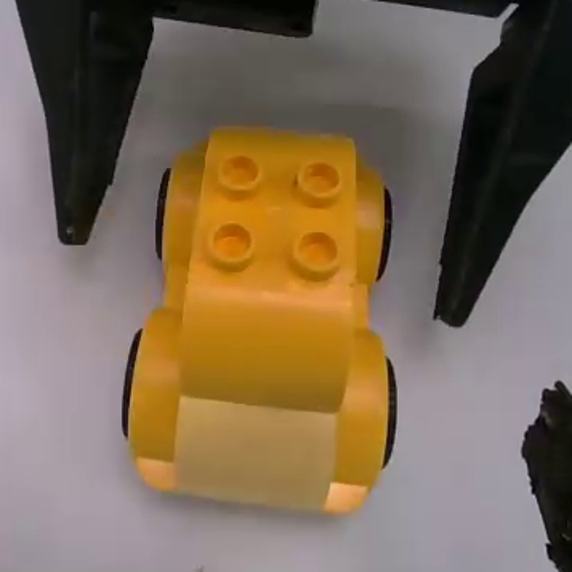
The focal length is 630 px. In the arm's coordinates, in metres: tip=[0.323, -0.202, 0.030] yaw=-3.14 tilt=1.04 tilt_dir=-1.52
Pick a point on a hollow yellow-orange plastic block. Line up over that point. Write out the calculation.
Hollow yellow-orange plastic block: at (261, 394)
Where the gripper would land: (224, 486)
Offset right in the picture: about 0.008 m
Offset up in the picture: about 0.014 m
Picture right, in the arm's axes = (cos(yaw), sin(yaw)) = (cos(-3.14), sin(-3.14)) = (-1.000, -0.002)
Picture up, in the arm's axes = (-sin(yaw), cos(yaw)) = (0.002, -1.000)
Move = offset right * picture right + offset up * picture up = 0.008 * (-1.000, -0.002) + 0.014 * (0.002, -1.000) = (-0.008, -0.014) m
New position = tip + move = (0.323, -0.202) + (-0.008, -0.014) = (0.315, -0.216) m
Distance to move = sqrt((-0.008)^2 + (-0.014)^2) = 0.016 m
Lined up before moving (within 0.02 m)? 0.016 < 0.02, so yes
